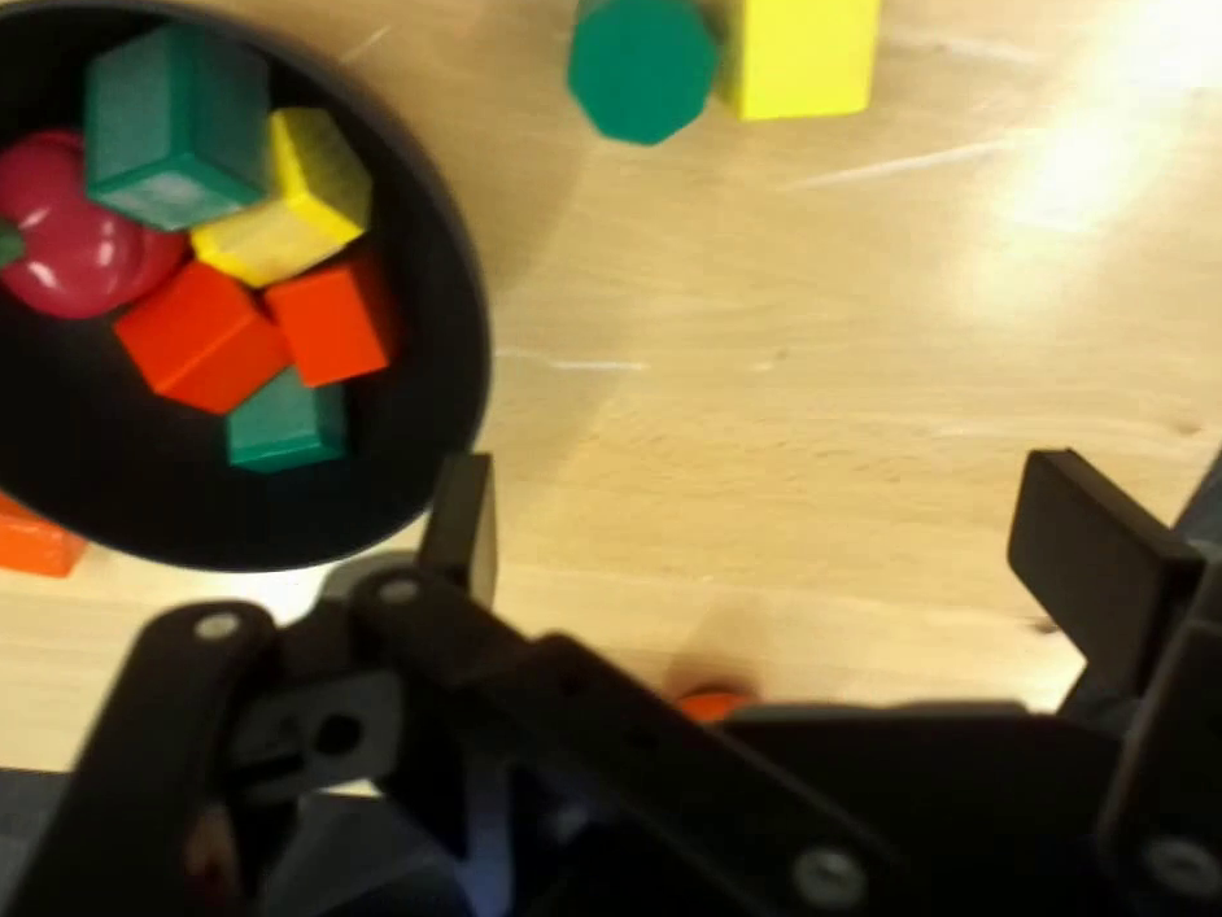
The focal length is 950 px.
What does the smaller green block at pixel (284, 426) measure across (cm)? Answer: 3.7 centimetres.
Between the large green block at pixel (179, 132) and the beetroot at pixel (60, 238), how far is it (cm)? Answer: 4.9 centimetres.
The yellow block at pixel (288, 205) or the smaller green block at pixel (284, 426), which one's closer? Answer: The yellow block.
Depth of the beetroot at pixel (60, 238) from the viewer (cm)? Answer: 25.3 centimetres.
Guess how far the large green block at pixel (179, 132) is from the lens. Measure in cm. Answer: 23.6 centimetres.
